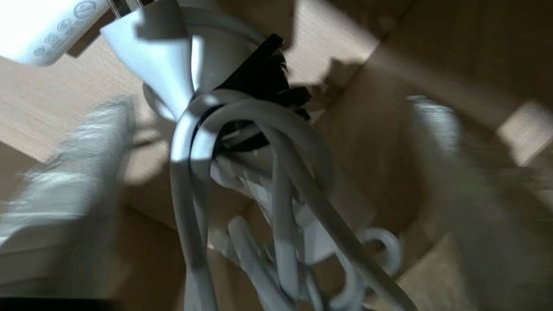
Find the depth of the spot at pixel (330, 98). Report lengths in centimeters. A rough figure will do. 32
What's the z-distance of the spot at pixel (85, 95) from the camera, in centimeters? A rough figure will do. 29
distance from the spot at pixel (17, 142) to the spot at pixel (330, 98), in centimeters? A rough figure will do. 26
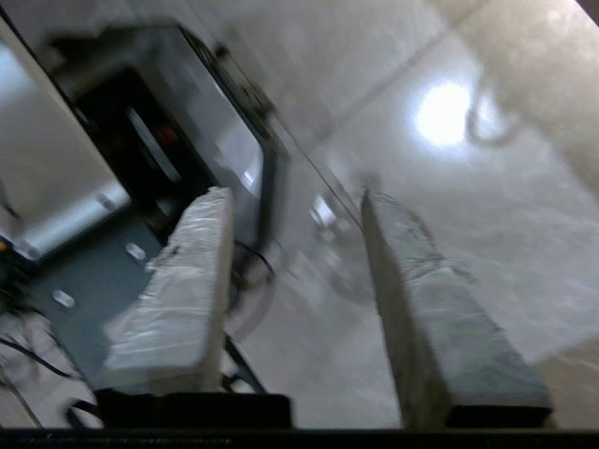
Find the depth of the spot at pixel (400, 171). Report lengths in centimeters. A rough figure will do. 79
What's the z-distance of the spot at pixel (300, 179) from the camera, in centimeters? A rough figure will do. 83
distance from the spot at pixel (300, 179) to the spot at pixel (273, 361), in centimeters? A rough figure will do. 38
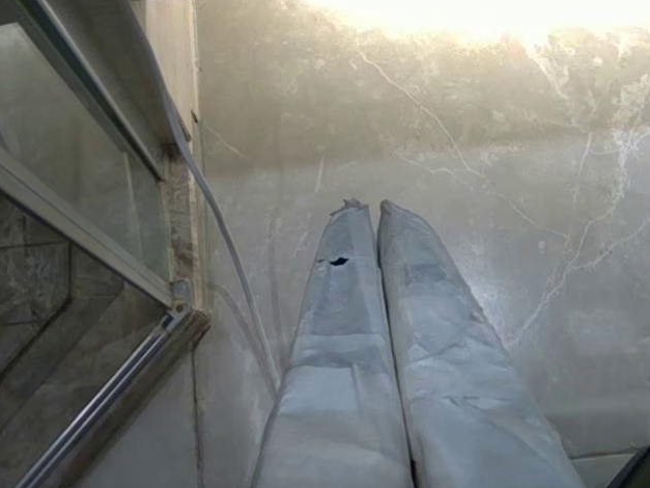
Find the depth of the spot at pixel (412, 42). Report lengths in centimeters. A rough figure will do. 59
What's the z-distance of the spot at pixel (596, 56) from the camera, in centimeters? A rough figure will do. 58
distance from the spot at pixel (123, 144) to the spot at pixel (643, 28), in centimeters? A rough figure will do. 44
